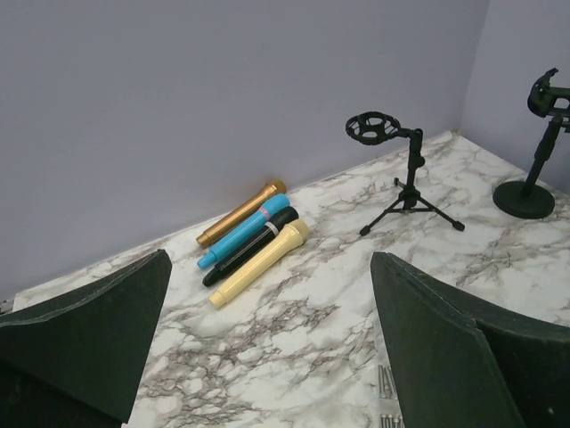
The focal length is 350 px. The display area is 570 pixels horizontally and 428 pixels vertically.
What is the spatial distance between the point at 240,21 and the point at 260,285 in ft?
1.503

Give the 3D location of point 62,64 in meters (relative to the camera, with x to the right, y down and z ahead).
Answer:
(-0.335, -0.229, 0.514)

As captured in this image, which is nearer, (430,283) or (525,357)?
(525,357)

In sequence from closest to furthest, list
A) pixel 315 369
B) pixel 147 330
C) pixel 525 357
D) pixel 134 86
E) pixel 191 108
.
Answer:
pixel 525 357
pixel 147 330
pixel 315 369
pixel 134 86
pixel 191 108

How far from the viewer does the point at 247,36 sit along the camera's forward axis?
0.600 meters

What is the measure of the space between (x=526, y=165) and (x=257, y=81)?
26.17 inches

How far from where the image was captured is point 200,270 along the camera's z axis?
26.80 inches

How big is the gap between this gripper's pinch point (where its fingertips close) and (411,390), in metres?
0.071

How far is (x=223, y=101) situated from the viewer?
64.9 centimetres

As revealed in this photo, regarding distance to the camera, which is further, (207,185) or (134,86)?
(207,185)

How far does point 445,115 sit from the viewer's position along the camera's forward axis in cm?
92.1

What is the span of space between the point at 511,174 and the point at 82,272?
37.93 inches

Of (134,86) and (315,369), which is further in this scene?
(134,86)

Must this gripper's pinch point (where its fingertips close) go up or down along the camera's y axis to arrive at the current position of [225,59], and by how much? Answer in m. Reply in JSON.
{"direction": "up", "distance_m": 0.297}

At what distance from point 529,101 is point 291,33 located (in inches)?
18.15

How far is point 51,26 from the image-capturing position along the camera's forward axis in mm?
485

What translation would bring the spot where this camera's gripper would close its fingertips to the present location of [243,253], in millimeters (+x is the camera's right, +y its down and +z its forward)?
(-76, 48, 510)

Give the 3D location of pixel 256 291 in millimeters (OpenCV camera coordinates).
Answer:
(-56, 131, 630)

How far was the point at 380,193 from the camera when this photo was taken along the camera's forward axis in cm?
79.1

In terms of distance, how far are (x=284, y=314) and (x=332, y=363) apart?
0.115m

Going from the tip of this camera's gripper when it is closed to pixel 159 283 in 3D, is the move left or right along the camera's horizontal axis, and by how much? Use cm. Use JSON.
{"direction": "left", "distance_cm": 4.5}

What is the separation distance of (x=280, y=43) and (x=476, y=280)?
0.545 m

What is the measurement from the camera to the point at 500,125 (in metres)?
0.852

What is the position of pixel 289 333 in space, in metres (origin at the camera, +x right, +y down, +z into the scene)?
(0.003, 0.186, 0.561)

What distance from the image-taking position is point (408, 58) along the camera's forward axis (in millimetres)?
766

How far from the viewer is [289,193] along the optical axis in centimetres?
83.3

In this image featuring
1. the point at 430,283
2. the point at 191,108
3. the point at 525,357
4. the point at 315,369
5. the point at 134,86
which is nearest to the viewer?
the point at 525,357
